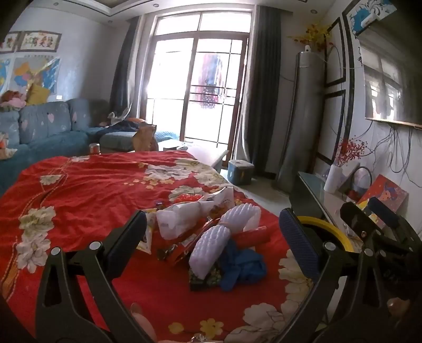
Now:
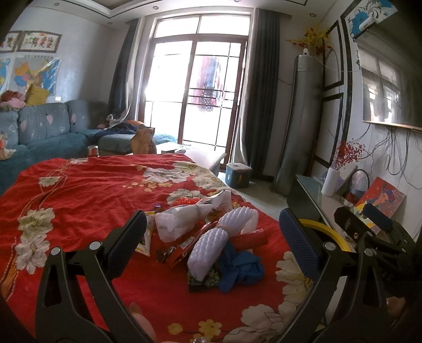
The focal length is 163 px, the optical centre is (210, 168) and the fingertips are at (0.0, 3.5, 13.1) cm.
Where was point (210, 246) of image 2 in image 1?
[211, 243]
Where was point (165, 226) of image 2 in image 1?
[166, 223]
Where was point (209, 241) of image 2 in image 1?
[211, 239]
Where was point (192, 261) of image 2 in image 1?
[194, 259]
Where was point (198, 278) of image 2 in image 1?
[200, 277]
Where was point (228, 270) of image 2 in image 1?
[230, 268]
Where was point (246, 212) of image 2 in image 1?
[248, 209]
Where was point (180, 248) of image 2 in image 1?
[181, 246]
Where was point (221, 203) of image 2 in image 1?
[223, 200]
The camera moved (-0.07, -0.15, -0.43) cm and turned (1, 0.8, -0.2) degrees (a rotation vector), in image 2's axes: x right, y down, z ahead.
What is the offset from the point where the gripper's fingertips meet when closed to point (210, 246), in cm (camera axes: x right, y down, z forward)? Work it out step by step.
Same point in image 1: (211, 243)
Lens distortion: small
With the camera's turn undone = (211, 243) rotated by (-1, -0.8, 0.2) degrees = (208, 246)
Parallax in x = 208 - 210 = -2 px, too small to triangulate
Depth ≈ 19.5 cm
Right of the camera ≈ -0.1 cm
Down from the camera ≈ 10.2 cm
Offset = (right, down, depth) - fingertips = (-0.1, 10.2, 19.5) - (0.0, 3.5, 13.1) = (-0.1, 6.7, 6.4) cm
Between the fingers? no
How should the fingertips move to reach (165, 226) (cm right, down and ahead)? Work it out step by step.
Same point in image 1: (166, 223)
Lens distortion: small
With the camera's turn undone = (166, 223) rotated by (-1, -0.8, 0.2) degrees = (163, 226)
Parallax in x = 163 - 165 = -2 px, too small to triangulate
Depth ≈ 23.3 cm
Right of the camera ≈ -7.1 cm
Down from the camera ≈ 9.0 cm
Offset = (right, down, depth) - fingertips = (-7.1, 9.0, 23.3) - (0.0, 3.5, 13.1) = (-7.1, 5.5, 10.2) cm
Between the fingers? no
